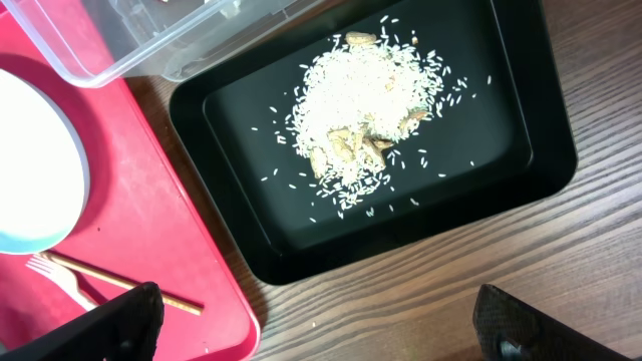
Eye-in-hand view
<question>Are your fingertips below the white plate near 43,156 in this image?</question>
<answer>Yes.</answer>
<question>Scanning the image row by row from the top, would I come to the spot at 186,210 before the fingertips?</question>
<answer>Yes.</answer>
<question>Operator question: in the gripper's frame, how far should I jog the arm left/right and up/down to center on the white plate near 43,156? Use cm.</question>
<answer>Move the gripper 26.3 cm to the left and 3.6 cm down.</answer>
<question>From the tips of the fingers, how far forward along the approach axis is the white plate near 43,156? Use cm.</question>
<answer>Still 21.5 cm.</answer>
